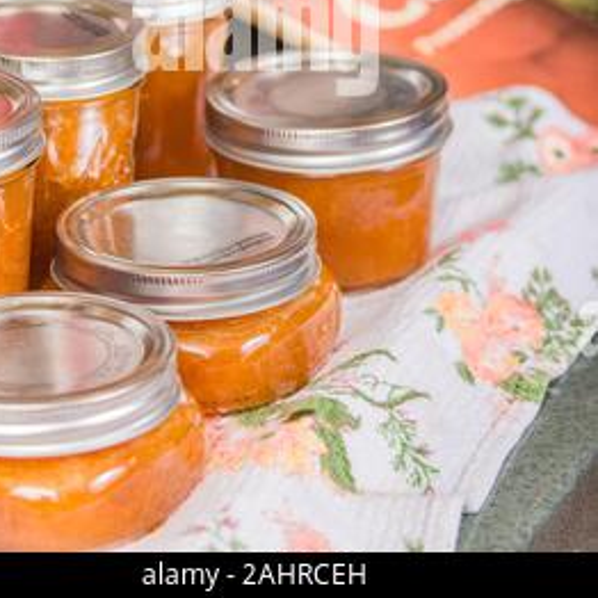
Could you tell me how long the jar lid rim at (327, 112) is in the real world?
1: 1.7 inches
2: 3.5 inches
2
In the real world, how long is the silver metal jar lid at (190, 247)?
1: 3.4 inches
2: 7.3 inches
1
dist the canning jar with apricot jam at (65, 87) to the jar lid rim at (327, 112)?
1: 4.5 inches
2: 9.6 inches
1
